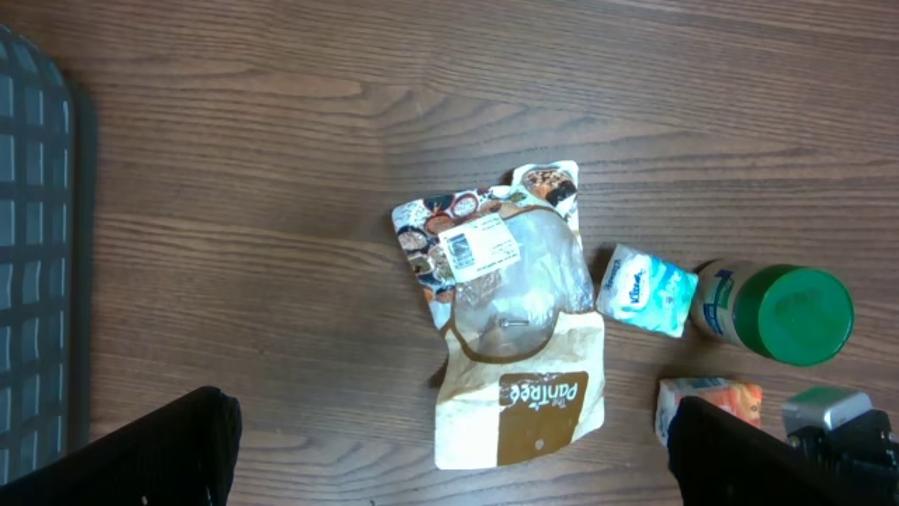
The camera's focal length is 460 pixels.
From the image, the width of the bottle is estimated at 6 centimeters.
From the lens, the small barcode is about 32 centimeters away.
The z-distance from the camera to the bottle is 29 centimeters.
